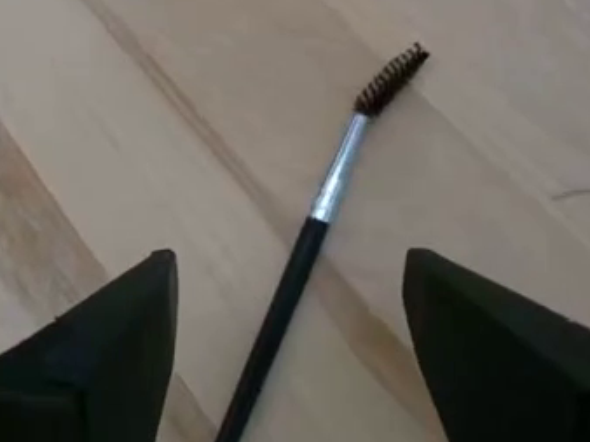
Does the thin black makeup brush lie on the left-hand or right-hand side of the gripper? Answer: right
quick one: wrist camera frame, up or down for the fingers to point at the thin black makeup brush Answer: up
What is the forward (approach-axis) distance from the jaw tips to the thin black makeup brush (cm)? Digits only. Answer: 5.2
